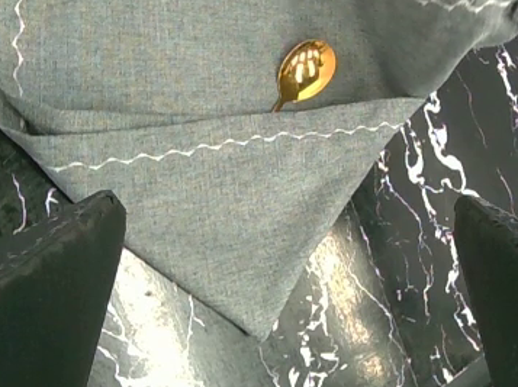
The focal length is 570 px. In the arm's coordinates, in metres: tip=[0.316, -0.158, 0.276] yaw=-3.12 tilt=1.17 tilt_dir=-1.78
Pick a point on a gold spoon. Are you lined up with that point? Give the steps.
Gold spoon: pixel (308, 68)
Spot straight below the gripper: (105, 244)
Offset right in the image: about 0.139 m
Offset up in the image: about 0.141 m
Image right, in the arm's axes = (cos(yaw), sin(yaw)) = (cos(-3.12), sin(-3.12)) = (-1.000, -0.022)
Image up, in the arm's axes = (-sin(yaw), cos(yaw)) = (0.022, -1.000)
Move = offset right * image right + offset up * image up = 0.139 * (-1.000, -0.022) + 0.141 * (0.022, -1.000) = (-0.136, -0.144) m
Goal = tip + move = (0.316, -0.158) + (-0.136, -0.144) = (0.180, -0.302) m
Distance to move = sqrt((-0.136)^2 + (-0.144)^2) = 0.198 m
Lined up (within 0.02 m)? 0.198 >= 0.02, so no
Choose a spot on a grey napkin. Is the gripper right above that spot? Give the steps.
Grey napkin: pixel (141, 29)
Spot straight below the gripper: (105, 244)
Offset right in the image: about 0.010 m
Offset up in the image: about 0.153 m
Image right, in the arm's axes = (cos(yaw), sin(yaw)) = (cos(-3.12), sin(-3.12)) = (-1.000, -0.022)
Image up, in the arm's axes = (-sin(yaw), cos(yaw)) = (0.022, -1.000)
Move = offset right * image right + offset up * image up = 0.010 * (-1.000, -0.022) + 0.153 * (0.022, -1.000) = (-0.007, -0.153) m
Goal = tip + move = (0.316, -0.158) + (-0.007, -0.153) = (0.309, -0.311) m
Distance to move = sqrt((-0.007)^2 + (-0.153)^2) = 0.153 m
Lined up (within 0.02 m)? 0.153 >= 0.02, so no
